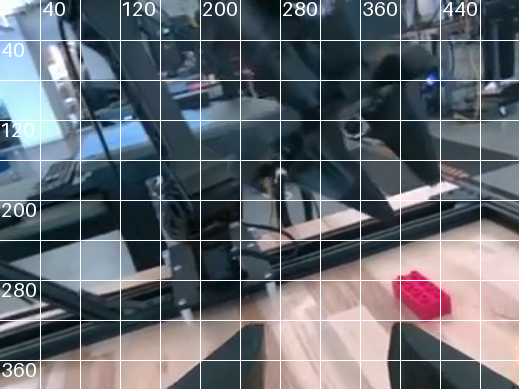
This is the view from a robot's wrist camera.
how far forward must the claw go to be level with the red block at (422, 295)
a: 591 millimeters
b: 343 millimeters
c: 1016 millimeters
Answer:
b
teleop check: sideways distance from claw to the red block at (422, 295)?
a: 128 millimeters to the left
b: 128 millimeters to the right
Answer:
b
